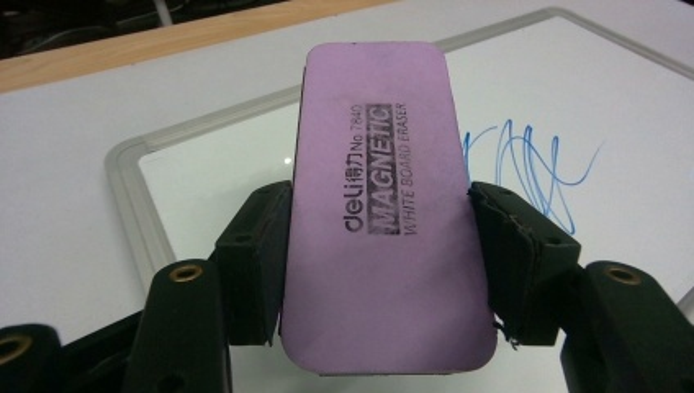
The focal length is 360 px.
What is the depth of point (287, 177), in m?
0.215
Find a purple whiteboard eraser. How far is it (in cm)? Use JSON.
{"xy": [387, 313], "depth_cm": 8.1}
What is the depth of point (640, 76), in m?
0.307
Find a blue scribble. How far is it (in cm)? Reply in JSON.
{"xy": [534, 167], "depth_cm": 23.0}
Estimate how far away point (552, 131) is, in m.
0.253
